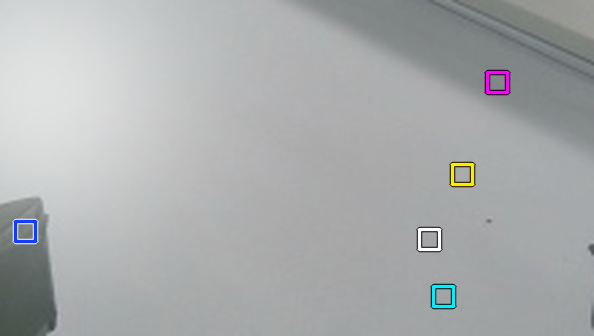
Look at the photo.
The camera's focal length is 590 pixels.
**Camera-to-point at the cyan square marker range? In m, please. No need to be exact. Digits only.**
0.18

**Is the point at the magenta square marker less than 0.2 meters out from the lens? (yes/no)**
No

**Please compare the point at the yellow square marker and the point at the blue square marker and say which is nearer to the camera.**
point at the blue square marker

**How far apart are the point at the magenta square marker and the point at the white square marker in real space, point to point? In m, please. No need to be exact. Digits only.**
0.08

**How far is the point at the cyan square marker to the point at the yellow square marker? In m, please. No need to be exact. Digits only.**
0.05

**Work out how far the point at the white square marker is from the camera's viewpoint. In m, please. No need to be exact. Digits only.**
0.20

